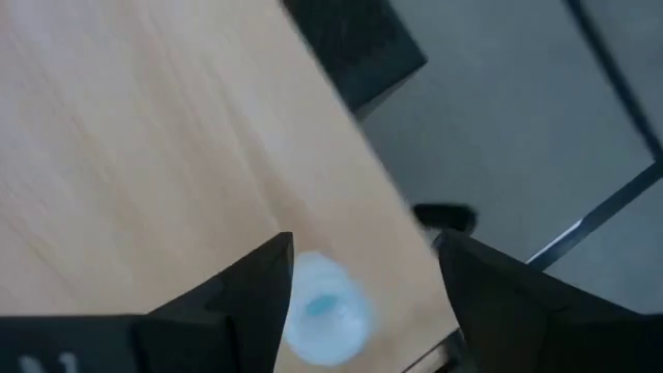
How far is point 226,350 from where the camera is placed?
5.7 centimetres

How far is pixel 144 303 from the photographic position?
0.159 meters

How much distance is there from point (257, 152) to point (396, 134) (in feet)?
3.549

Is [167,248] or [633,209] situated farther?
[633,209]

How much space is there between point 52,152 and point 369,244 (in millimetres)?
158

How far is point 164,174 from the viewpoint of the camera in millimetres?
162

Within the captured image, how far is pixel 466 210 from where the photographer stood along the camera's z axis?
323 millimetres

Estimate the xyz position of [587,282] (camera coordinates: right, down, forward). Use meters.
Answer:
(1.009, 0.374, 1.332)

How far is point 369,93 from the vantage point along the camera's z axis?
559mm

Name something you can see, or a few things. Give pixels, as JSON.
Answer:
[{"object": "translucent bottle", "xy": [326, 310]}]

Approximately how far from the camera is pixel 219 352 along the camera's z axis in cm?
5.5

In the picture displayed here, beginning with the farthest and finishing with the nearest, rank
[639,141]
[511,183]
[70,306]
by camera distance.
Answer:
[639,141] > [511,183] > [70,306]

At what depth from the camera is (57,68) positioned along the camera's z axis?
154mm

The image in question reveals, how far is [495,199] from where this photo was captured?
4.176 ft

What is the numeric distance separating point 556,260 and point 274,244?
153.6cm

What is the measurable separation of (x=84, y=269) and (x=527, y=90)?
151.7cm

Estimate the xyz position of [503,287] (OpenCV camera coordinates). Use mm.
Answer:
(36, 21, 71)
